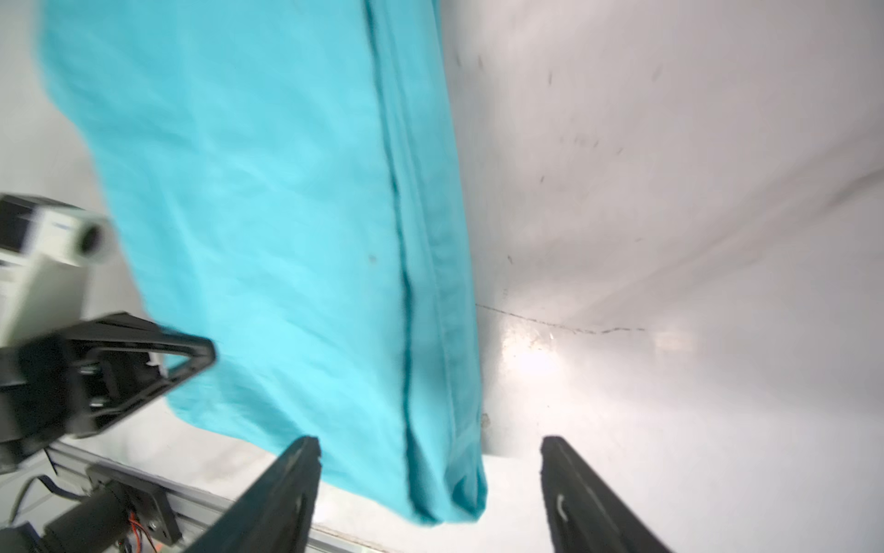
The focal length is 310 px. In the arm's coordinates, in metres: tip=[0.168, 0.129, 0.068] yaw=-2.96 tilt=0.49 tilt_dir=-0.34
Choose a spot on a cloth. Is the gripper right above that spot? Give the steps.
Cloth: pixel (262, 118)
Spot straight below the gripper: (485, 365)
Gap right in the picture ≈ -0.081 m
Gap up in the picture ≈ 0.099 m
Picture right, in the arm's axes = (cos(yaw), sin(yaw)) = (cos(-2.96), sin(-2.96)) = (-0.984, -0.181)
Picture up, in the arm's axes = (-sin(yaw), cos(yaw)) = (0.181, -0.984)
Move = gap right × picture right + gap up × picture up = -0.081 × (-0.984, -0.181) + 0.099 × (0.181, -0.984) = (0.098, -0.083) m
New position = tip + move = (0.168, 0.129) + (0.098, -0.083) = (0.266, 0.046) m
Distance to move = √(0.098² + (-0.083)²) = 0.128 m
Lined up (within 0.02 m)? 0.128 ≥ 0.02, so no
